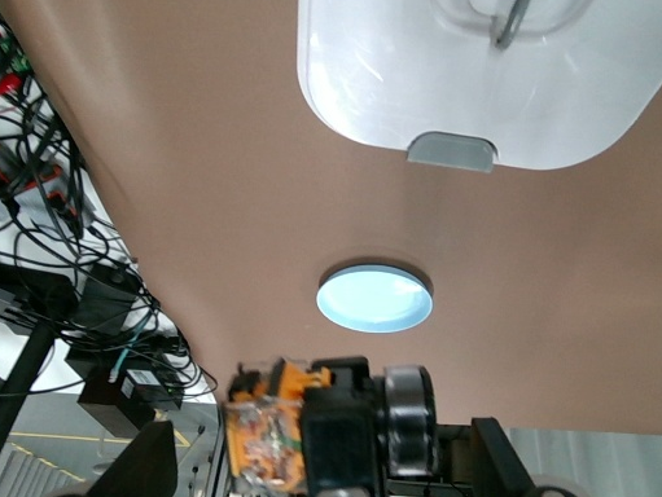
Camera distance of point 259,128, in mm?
563
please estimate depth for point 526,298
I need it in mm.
770
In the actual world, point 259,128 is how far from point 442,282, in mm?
369
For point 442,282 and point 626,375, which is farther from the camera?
point 626,375
